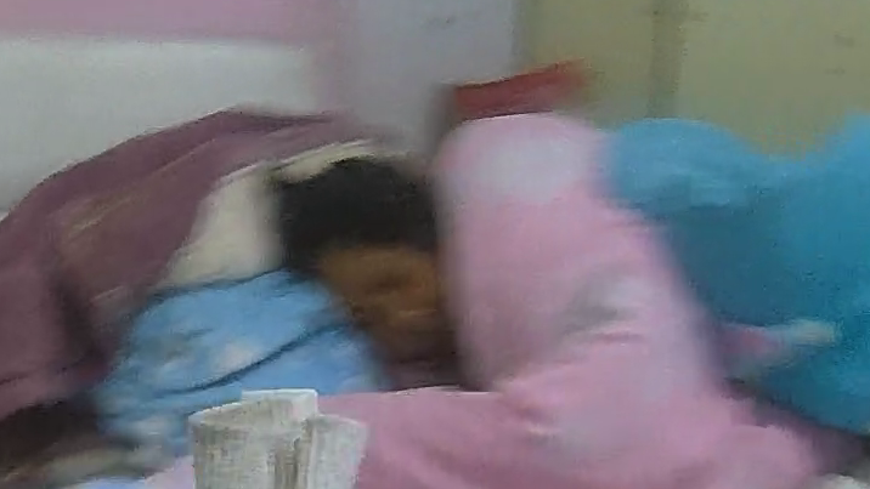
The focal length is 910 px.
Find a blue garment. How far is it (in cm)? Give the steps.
Position in the image: (195, 348)
Opposite edges: (95, 400), (341, 317)
Size in the image = sqrt((341 - 95)**2 + (400 - 317)**2) = 260 px
Physical size ~ 26.2 cm
Distance from the camera = focal length * physical size / size in the image = 910 * 26.2 / 260 = 91.7 cm
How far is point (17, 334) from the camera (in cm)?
71.4
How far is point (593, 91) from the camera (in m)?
1.84
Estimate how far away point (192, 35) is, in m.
1.10
